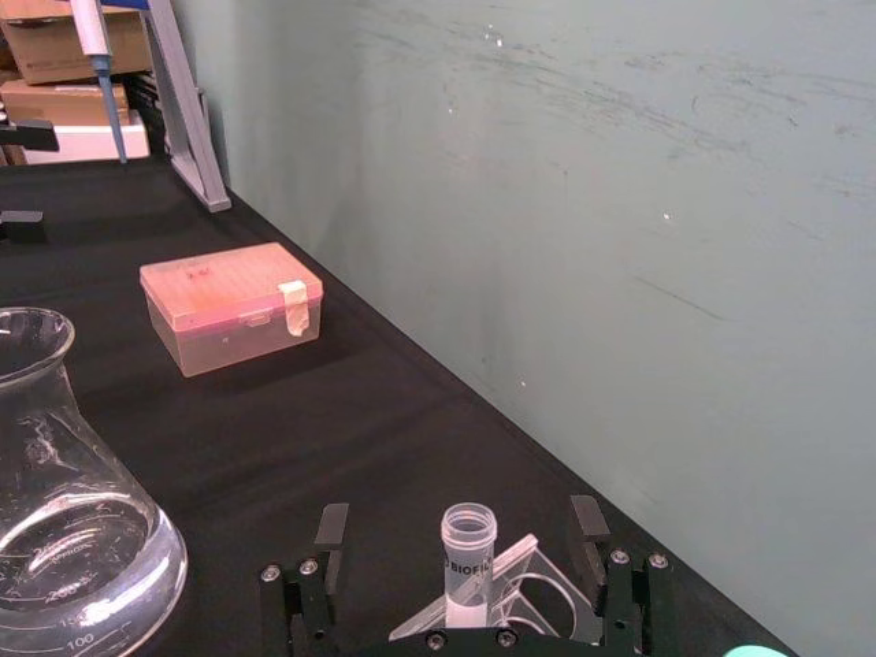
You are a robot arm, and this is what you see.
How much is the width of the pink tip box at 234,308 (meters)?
0.133 meters, roughly.
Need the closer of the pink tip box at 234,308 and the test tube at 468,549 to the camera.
The test tube sits closer.
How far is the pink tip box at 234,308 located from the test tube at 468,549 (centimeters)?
They're about 27.6 centimeters apart.
